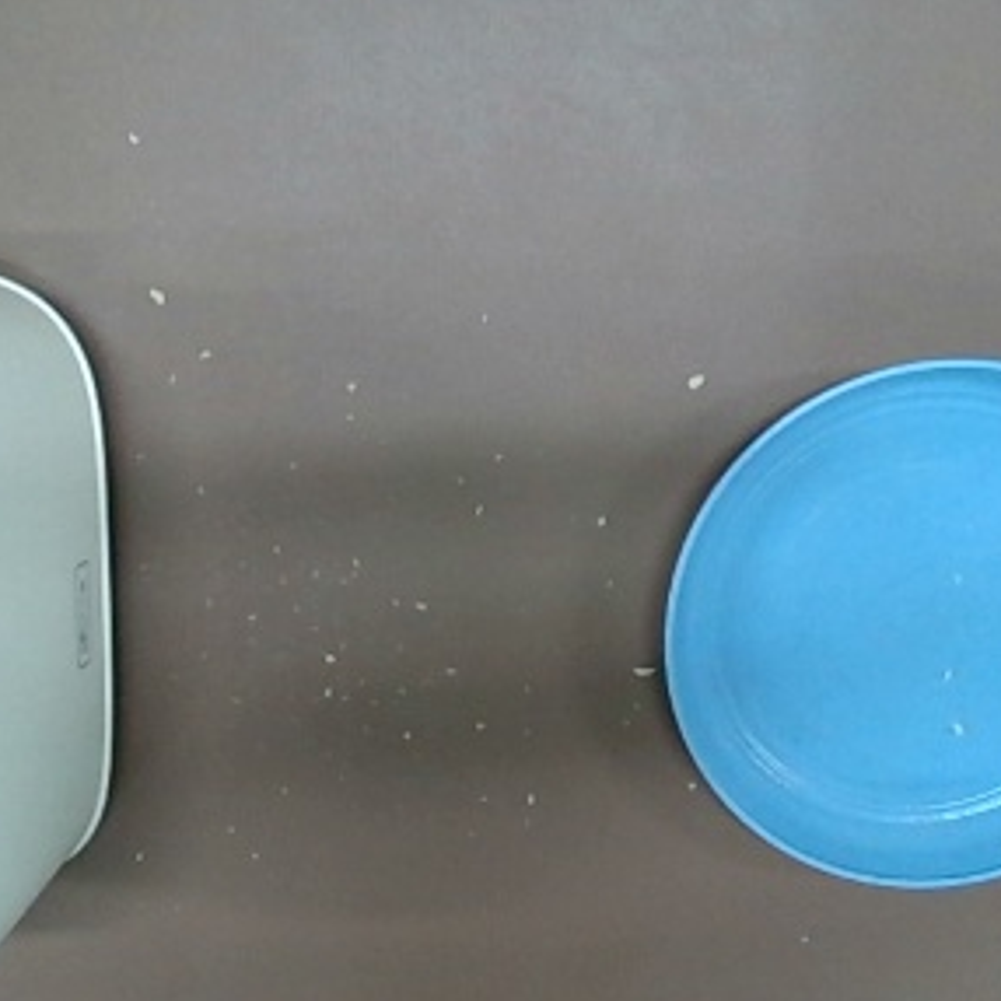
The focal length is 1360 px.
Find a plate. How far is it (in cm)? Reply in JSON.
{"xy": [943, 617], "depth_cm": 50.6}
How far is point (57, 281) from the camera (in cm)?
48.8
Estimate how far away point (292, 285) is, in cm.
48.7
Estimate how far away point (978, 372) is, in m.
0.471
